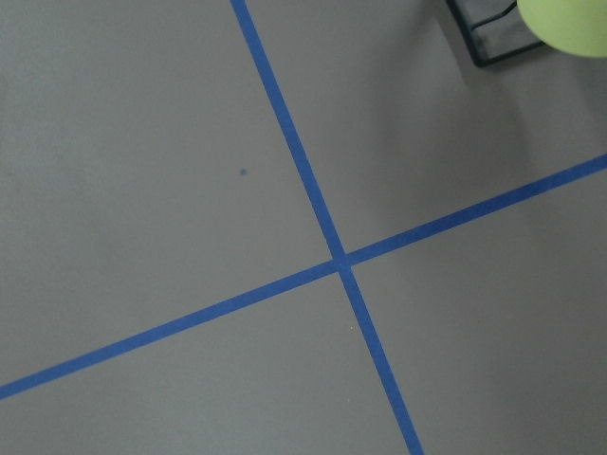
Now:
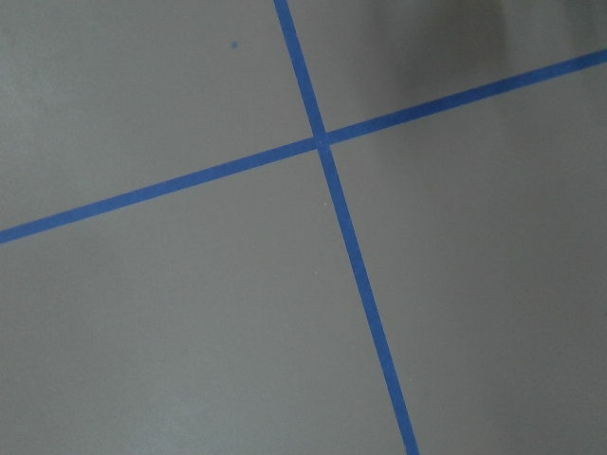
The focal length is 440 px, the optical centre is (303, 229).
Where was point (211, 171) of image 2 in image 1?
[230, 302]
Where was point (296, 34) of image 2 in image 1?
[305, 156]
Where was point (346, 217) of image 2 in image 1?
[375, 340]
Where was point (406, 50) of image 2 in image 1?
[422, 162]
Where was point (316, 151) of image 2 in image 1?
[337, 273]
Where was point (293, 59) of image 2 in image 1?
[305, 181]
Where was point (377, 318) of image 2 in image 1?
[417, 443]
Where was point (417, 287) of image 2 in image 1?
[458, 409]
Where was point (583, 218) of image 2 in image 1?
out of view
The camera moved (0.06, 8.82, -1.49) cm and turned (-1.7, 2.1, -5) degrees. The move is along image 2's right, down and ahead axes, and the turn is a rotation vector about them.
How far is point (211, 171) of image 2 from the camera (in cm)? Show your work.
Match in image 1: (230, 302)
Lens distortion: small
Corrected for the turn = (230, 302) rotated by (1.7, -2.1, 5) degrees = (208, 282)
Parallax in y = 282 - 171 = 111 px
Pixels from centre = 282 - 229 = 53 px
Depth = (focal length * move down - pixels from centre * move ahead) / parallax = (440 * 8.82 - 53 * (-1.49)) / 111 = (3880.8 - (-78.97)) / 111 = 3959.77 / 111 = 35.7 cm
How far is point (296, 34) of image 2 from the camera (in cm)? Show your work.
Match in image 1: (305, 156)
Lens distortion: small
Corrected for the turn = (305, 156) rotated by (1.7, -2.1, 5) degrees = (296, 142)
Parallax in y = 142 - 34 = 108 px
Pixels from centre = 142 - 229 = -87 px
Depth = (focal length * move down - pixels from centre * move ahead) / parallax = (440 * 8.82 - (-87) * (-1.49)) / 108 = (3880.8 - 129.63) / 108 = 3751.17 / 108 = 34.7 cm
